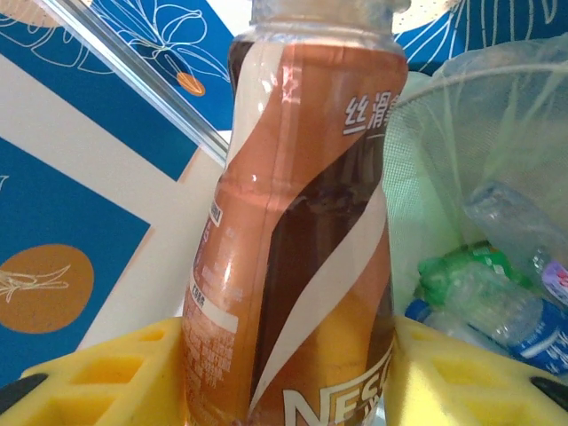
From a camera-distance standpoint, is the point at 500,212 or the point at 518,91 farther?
the point at 500,212

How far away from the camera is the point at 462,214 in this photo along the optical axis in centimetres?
40.6

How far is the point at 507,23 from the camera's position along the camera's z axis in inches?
12.31

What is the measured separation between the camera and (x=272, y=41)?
6.2 centimetres

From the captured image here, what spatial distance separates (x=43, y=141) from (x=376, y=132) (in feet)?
2.189

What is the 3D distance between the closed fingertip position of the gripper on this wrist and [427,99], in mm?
269

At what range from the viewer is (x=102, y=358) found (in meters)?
0.071

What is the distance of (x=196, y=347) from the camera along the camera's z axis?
0.240 feet

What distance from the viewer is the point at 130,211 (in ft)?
2.304

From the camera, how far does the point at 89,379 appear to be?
67 millimetres

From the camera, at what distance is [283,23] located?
0.062m

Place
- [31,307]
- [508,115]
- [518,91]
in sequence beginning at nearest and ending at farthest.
[518,91], [508,115], [31,307]

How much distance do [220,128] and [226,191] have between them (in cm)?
73.1

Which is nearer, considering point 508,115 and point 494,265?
point 508,115

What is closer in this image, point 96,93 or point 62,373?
point 62,373

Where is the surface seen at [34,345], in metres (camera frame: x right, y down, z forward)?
(-0.437, 0.234, 0.608)

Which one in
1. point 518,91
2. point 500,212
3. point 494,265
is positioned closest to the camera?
point 518,91

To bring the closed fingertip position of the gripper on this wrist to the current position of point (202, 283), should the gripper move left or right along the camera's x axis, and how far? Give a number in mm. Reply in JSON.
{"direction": "left", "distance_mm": 18}

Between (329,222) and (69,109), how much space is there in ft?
2.221

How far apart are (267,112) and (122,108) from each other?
695 mm

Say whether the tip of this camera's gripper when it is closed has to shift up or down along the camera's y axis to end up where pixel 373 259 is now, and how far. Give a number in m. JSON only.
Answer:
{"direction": "up", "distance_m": 0.024}

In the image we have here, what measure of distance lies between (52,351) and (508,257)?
2.427 ft

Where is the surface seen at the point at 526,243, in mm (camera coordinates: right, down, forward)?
(243, 30, 343)

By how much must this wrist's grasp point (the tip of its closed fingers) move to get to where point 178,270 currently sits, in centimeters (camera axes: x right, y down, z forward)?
(-24.0, 9.9, 71.1)

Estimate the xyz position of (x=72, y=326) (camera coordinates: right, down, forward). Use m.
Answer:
(-0.396, 0.213, 0.651)

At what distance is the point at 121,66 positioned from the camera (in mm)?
632
